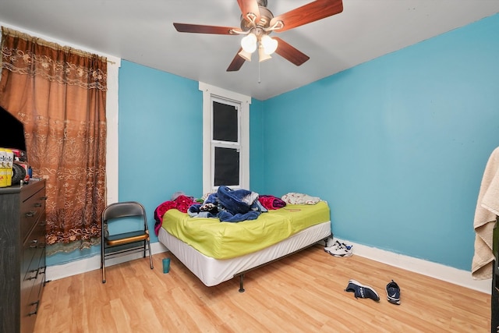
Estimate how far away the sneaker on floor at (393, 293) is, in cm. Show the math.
Edges: (393, 279), (393, 303)
Actual span: about 20.6 cm
Apparent span = 303 - 279 = 24 px
Focal length: about 190 px
Distance from the camera = focal length * actual span / apparent span = 190 * 20.6 / 24 = 163.1 cm
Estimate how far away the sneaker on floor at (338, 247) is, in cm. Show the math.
Edges: (325, 246), (351, 255)
Actual span: about 36.4 cm
Apparent span = sqrt((351 - 325)^2 + (255 - 246)^2) = 28 px
Distance from the camera = focal length * actual span / apparent span = 190 * 36.4 / 28 = 247.0 cm
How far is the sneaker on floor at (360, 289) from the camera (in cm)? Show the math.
Edges: (346, 285), (380, 299)
Actual span: about 31.4 cm
Apparent span = sqrt((380 - 346)^2 + (299 - 285)^2) = 37 px
Distance from the camera = focal length * actual span / apparent span = 190 * 31.4 / 37 = 161.2 cm
